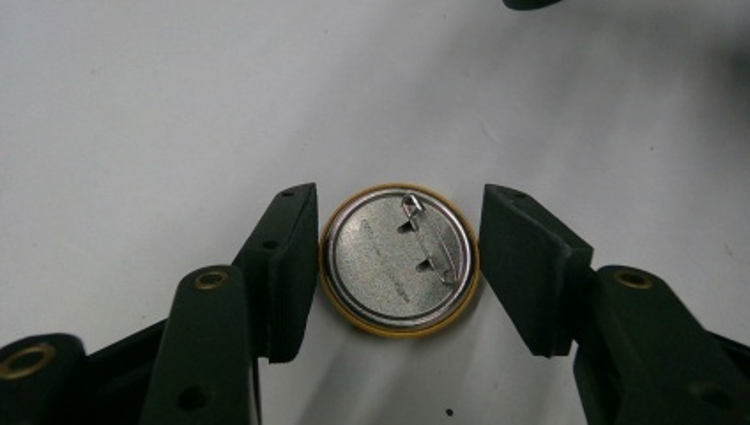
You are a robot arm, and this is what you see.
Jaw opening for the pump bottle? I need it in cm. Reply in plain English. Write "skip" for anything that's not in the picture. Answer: skip
Point to the pin badge, then give the depth in cm. Write "skip" for anything that's not in the picture. Answer: x=400, y=259, 10.5cm
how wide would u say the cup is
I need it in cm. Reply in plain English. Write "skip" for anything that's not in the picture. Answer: skip
